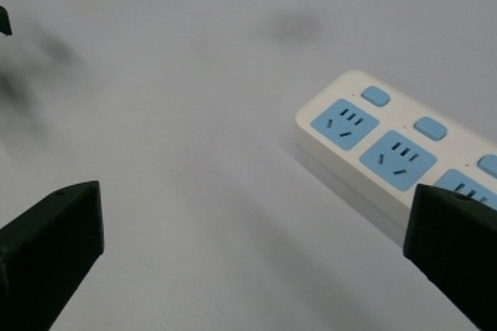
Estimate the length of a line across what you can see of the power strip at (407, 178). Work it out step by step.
Real size ≈ 7.5 cm
Edge pixels: (387, 215), (442, 117)
Apparent size = √((442 − 387)² + (215 − 117)²) = 112 px
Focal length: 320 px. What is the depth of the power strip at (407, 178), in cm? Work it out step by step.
Depth = focal length × real size ÷ apparent size = 320 × 7.5 ÷ 112 = 21.4 cm
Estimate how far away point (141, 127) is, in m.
0.296
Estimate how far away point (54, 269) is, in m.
0.071
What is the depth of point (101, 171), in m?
0.280
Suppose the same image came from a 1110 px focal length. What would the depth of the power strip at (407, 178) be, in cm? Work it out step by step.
Depth = focal length × real size ÷ apparent size = 1110 × 7.5 ÷ 112 = 74.3 cm
